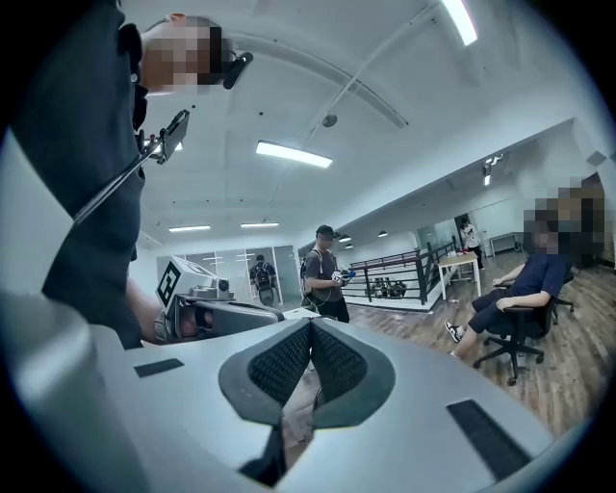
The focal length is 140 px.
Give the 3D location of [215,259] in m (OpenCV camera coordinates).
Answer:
(-3.364, 0.449, 4.564)

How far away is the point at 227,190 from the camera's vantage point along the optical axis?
11.609 ft

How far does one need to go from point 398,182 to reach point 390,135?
102.2cm

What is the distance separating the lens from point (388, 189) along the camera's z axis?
2.559 m

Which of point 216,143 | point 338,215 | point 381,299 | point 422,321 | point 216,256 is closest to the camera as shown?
point 422,321

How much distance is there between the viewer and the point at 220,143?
2.150m

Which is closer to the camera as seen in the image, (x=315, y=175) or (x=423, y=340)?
(x=423, y=340)

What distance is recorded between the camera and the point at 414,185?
209.9cm

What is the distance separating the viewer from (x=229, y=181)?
325.2cm

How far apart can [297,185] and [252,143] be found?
5.783 feet

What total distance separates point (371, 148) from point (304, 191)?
220.5 centimetres

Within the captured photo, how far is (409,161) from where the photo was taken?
2093 mm

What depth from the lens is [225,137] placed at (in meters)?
2.044

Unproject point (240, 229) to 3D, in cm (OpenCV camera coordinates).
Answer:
(-259.9, -62.3, 500.7)

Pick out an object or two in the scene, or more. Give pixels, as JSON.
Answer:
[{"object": "standing person", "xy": [326, 274]}]

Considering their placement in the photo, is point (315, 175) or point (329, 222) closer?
point (315, 175)

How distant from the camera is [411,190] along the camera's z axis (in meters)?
2.159

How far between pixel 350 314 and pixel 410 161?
3.291 metres
